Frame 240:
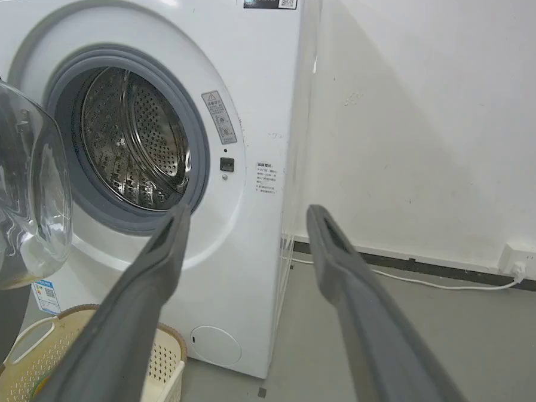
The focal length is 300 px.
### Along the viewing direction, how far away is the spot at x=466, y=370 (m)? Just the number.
0.708

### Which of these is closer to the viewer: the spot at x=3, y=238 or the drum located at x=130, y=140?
spot at x=3, y=238

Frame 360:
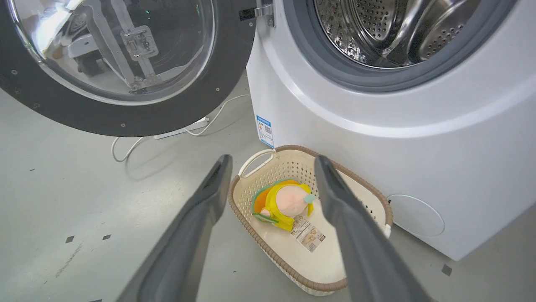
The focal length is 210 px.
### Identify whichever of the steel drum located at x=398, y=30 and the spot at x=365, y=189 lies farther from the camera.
steel drum located at x=398, y=30

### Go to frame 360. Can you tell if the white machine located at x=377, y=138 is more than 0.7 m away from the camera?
no

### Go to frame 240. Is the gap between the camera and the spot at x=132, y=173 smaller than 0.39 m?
no

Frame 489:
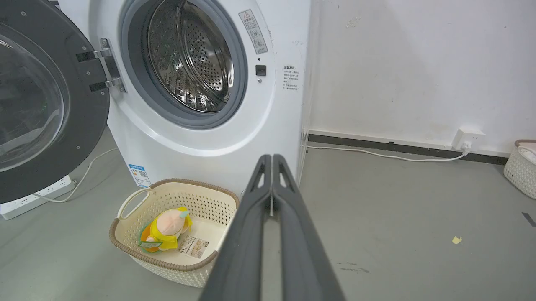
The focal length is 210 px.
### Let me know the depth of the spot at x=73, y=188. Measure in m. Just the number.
0.840

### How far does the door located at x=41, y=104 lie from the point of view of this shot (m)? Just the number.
0.434

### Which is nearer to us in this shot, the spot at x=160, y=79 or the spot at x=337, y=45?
spot at x=160, y=79

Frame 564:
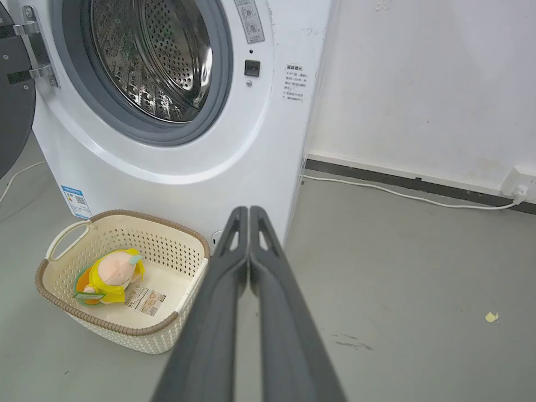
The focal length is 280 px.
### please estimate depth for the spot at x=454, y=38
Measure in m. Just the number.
0.740

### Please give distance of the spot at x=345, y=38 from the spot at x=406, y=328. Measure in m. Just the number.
0.769

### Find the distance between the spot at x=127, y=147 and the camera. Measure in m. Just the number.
0.550

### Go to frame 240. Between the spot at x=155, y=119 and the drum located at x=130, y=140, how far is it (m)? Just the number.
0.091

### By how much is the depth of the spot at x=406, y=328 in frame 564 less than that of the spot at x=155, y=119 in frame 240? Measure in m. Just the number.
0.145

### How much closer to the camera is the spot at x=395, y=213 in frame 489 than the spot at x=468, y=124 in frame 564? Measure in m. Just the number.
0.161

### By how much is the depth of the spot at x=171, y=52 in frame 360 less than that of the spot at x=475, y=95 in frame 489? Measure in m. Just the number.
0.379

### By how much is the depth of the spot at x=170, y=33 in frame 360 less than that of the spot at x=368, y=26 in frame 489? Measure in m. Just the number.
0.385

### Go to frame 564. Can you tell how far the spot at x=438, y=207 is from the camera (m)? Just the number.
0.975

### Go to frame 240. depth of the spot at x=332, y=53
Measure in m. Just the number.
0.828

